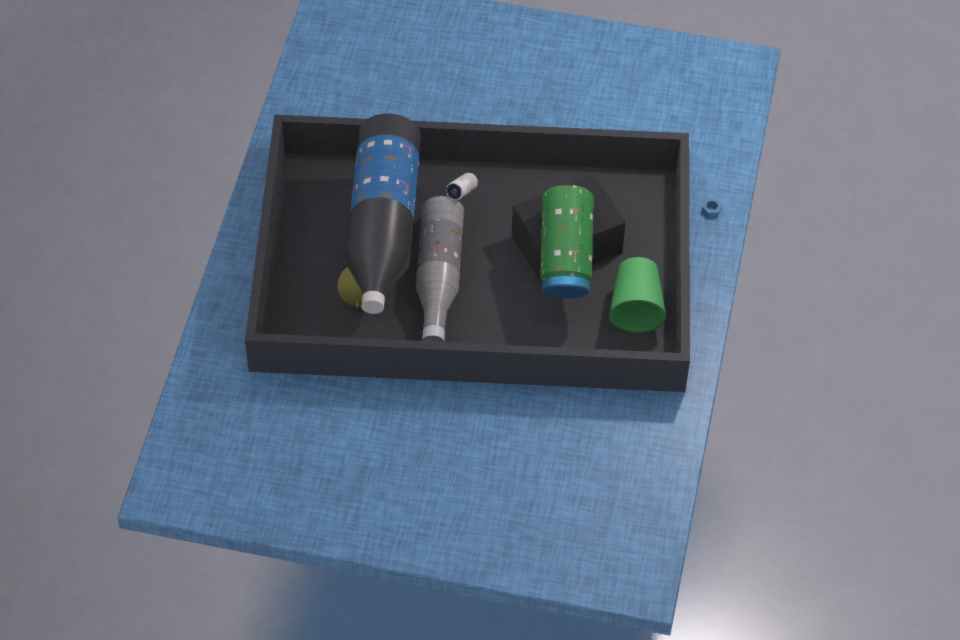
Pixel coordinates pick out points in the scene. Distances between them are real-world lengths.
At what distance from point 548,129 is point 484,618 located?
2.704 feet

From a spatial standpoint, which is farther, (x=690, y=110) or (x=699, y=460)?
(x=690, y=110)

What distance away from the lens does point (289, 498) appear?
3132 millimetres

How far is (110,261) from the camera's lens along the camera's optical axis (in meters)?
4.15

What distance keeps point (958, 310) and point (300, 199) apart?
129.9 centimetres

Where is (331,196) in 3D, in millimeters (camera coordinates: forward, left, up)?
(3426, 215, 179)

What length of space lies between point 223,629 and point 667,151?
1041 mm

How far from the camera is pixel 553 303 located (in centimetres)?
331.9

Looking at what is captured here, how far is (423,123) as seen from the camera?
341.4 centimetres

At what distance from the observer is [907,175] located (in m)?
4.28

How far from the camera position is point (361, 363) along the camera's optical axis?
3.22 meters

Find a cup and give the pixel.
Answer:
(637, 297)

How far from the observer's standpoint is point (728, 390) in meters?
4.00

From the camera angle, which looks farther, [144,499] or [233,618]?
[233,618]

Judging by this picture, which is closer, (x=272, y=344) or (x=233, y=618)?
(x=272, y=344)

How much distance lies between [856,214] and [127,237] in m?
1.30

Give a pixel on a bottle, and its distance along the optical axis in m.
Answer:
(439, 262), 3.284 m

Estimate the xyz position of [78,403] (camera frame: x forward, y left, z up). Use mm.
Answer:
(3973, 674, -140)

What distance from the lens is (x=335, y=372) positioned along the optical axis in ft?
10.63
